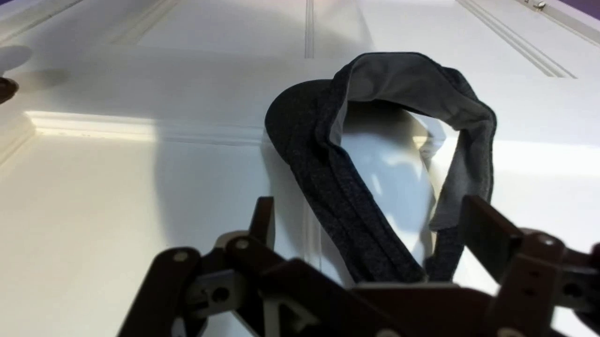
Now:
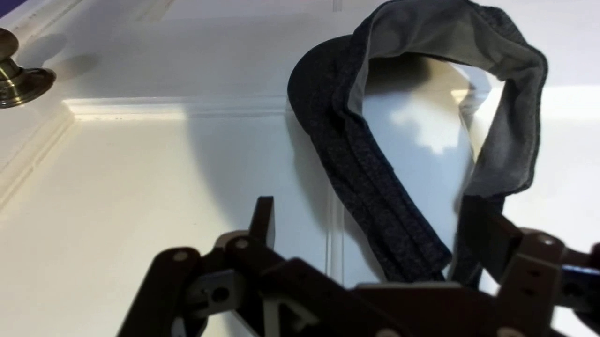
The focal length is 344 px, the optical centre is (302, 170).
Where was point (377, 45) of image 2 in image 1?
[354, 89]
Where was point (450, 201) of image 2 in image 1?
[417, 231]
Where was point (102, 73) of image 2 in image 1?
[71, 89]
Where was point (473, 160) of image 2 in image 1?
[435, 197]
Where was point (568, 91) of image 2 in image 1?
[507, 145]
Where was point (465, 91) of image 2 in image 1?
[424, 137]
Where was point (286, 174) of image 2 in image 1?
hidden
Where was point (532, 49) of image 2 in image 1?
[484, 105]
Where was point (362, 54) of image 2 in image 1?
[342, 95]
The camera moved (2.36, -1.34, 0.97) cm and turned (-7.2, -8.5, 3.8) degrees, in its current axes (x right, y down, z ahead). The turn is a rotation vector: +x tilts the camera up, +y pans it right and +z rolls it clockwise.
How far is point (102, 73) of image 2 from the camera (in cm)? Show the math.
Match in image 1: (71, 89)
Lens distortion: small
Without the rotation = (71, 89) rotated by (7.2, 8.5, -3.8) degrees = (127, 64)
Parallax in x = 127 − 102 = 25 px
Pixels from centre = 127 − 302 = -175 px
Depth = (focal length × move right − pixels from centre × move ahead) / parallax = (344 × 2.36 − (-175) × 0.97) / 25 = (811.84 − (-169.75)) / 25 = 981.59 / 25 = 39.3 cm
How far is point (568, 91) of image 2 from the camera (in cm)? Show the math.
Match in image 1: (507, 145)
Lens distortion: small
Without the rotation = (507, 145) rotated by (7.2, 8.5, -3.8) degrees = (585, 78)
Parallax in x = 585 − 568 = 17 px
Pixels from centre = 585 − 302 = 283 px
Depth = (focal length × move right − pixels from centre × move ahead) / parallax = (344 × 2.36 − 283 × 0.97) / 17 = (811.84 − 274.51) / 17 = 537.33 / 17 = 31.6 cm
